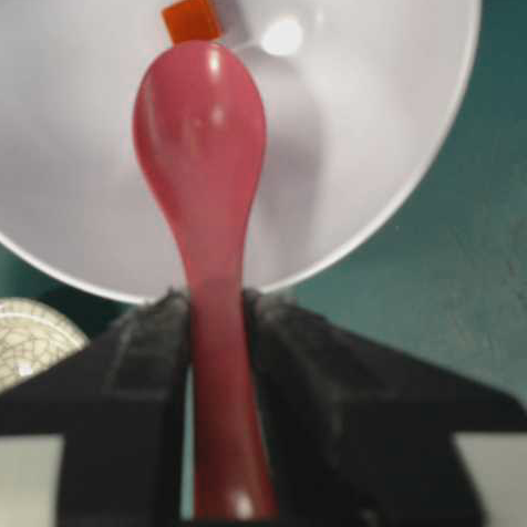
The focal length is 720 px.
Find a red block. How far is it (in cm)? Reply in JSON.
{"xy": [192, 19], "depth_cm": 21.1}
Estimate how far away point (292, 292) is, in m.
0.267
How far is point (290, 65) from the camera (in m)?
0.223
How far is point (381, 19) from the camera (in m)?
0.200
